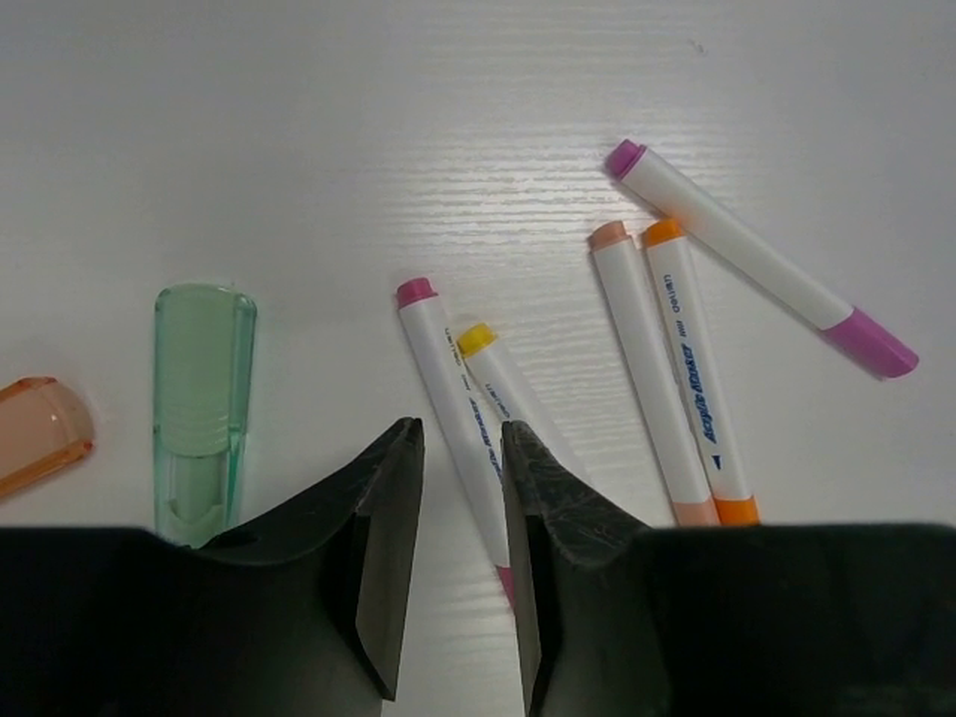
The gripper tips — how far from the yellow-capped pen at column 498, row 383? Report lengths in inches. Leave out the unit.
1.4

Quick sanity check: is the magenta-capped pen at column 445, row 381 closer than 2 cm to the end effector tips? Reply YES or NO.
NO.

